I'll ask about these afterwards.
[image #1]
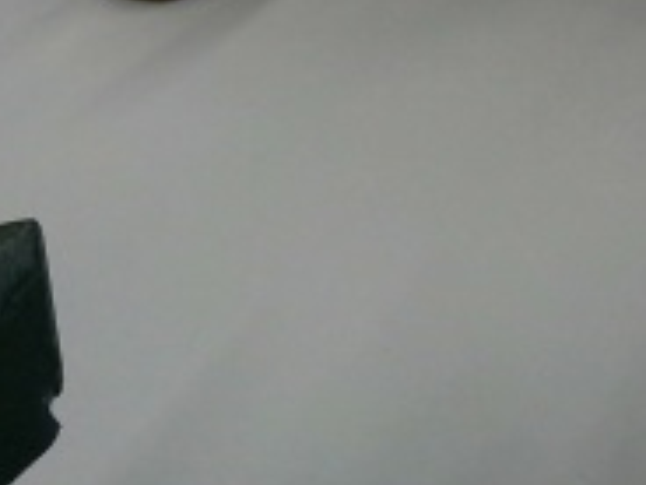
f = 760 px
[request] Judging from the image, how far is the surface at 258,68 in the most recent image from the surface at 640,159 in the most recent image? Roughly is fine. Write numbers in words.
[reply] Thirteen centimetres
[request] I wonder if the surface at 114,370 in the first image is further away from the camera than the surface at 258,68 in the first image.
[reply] No
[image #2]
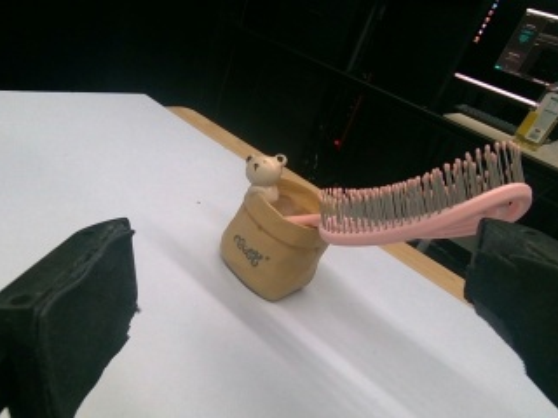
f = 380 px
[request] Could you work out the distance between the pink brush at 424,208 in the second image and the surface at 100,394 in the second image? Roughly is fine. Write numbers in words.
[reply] Twenty centimetres
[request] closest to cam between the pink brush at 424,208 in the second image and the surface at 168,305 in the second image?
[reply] The pink brush at 424,208 in the second image
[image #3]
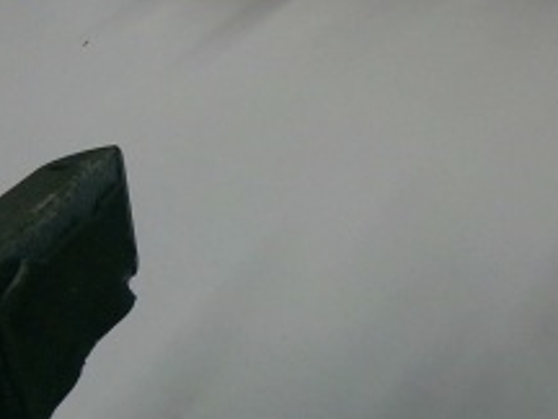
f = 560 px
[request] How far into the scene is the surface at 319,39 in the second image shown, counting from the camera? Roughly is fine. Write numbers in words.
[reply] One hundred forty-five centimetres
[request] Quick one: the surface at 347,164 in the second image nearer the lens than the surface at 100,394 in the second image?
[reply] No
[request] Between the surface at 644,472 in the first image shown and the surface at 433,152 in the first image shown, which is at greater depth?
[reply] The surface at 433,152 in the first image shown
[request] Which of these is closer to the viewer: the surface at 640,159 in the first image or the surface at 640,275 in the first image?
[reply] The surface at 640,275 in the first image
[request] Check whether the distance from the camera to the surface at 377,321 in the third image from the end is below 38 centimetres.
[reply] Yes
